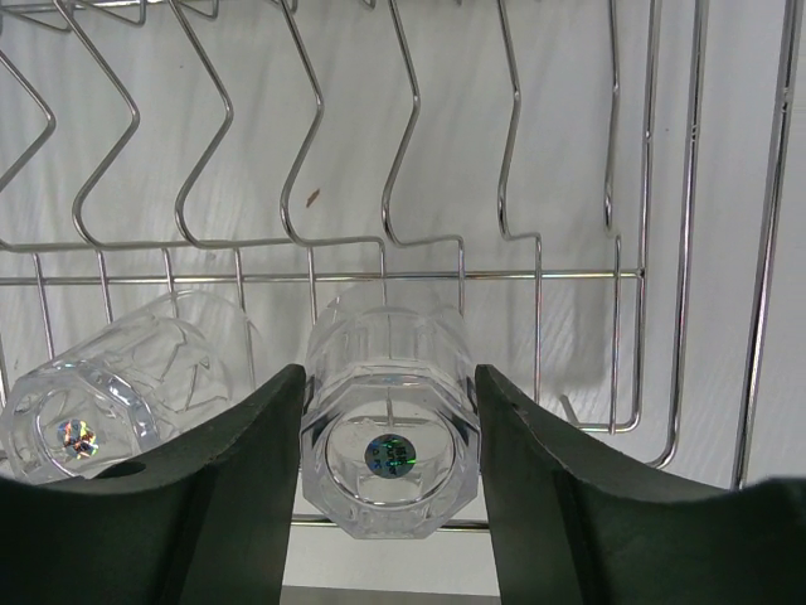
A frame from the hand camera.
**Question:** Looking at the image, is the rack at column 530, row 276 situated on the gripper's left or right?
**Answer:** right

**Question:** What's the depth to the rack? Use mm.
**Answer:** 216

